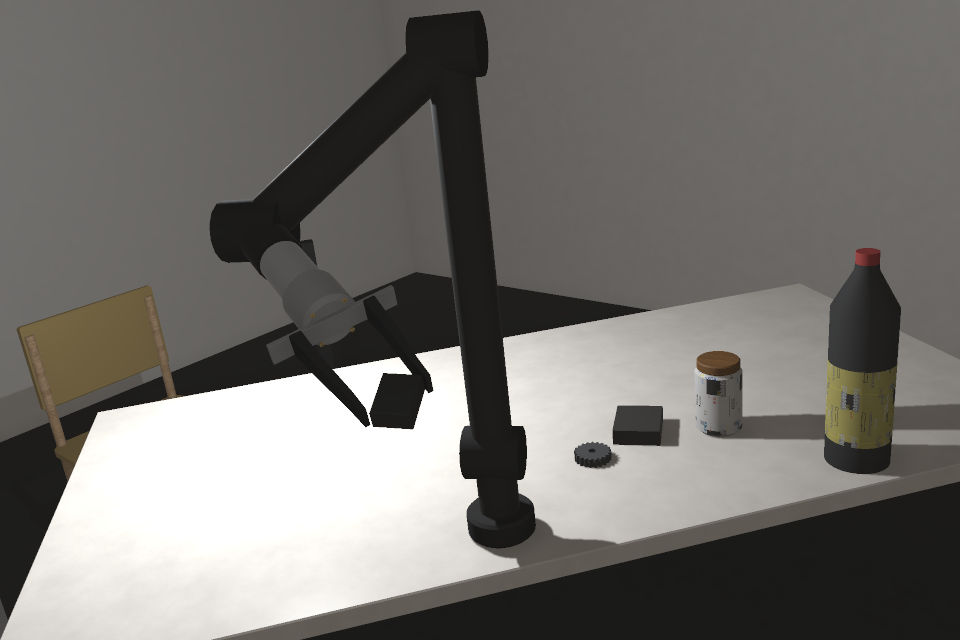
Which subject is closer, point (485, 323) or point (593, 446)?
point (485, 323)

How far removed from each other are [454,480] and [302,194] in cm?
54.6

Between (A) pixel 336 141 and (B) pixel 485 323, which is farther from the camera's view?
(B) pixel 485 323

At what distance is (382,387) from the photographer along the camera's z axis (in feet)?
2.46

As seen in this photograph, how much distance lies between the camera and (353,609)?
1045mm

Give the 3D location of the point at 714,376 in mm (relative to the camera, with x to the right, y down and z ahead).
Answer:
(356, 86, 1306)

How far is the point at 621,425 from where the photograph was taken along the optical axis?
1354 mm

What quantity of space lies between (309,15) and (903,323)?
337.0 cm

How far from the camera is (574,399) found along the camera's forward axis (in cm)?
151.6

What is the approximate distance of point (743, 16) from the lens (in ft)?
12.18

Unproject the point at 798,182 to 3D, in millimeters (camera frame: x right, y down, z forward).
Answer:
(1403, -606, 3791)

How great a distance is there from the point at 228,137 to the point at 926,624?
3723mm

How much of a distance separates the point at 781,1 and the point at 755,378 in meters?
2.63

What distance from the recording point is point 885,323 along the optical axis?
1125mm

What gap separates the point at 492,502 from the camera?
1121 mm

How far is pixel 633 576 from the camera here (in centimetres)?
249.0

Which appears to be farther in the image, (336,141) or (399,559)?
(399,559)
